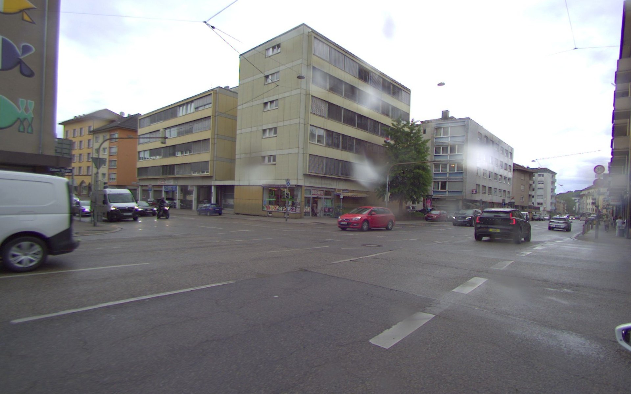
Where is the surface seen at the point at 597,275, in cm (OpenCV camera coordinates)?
(584, 154, 676)

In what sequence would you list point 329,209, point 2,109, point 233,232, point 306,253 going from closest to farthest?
point 306,253
point 233,232
point 2,109
point 329,209

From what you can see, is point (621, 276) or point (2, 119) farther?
point (2, 119)

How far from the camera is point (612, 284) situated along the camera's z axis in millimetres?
6151

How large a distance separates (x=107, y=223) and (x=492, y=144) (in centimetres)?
6850

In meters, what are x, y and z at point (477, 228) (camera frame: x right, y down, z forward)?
(7.06, 1.22, 14.33)

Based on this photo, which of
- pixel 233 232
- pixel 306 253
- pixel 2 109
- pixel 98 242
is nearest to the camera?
pixel 98 242

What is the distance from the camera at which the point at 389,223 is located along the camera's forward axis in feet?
69.9

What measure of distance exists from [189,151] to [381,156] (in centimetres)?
2818

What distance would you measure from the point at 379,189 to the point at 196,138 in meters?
27.0

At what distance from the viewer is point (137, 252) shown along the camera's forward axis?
26.3ft

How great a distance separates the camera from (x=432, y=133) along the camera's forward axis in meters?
53.4

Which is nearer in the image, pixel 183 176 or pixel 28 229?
pixel 28 229

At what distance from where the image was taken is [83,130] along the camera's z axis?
78.2 meters

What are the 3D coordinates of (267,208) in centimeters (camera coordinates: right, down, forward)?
(-568, 96, 3639)

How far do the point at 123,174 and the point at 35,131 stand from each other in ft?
193

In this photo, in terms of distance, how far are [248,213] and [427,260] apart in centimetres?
3218

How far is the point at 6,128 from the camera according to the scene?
16.5 meters

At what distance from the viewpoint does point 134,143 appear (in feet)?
233

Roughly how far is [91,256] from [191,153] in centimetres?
4354

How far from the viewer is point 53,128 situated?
59.1 ft

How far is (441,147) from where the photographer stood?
57042mm

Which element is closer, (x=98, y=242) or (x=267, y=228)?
(x=98, y=242)
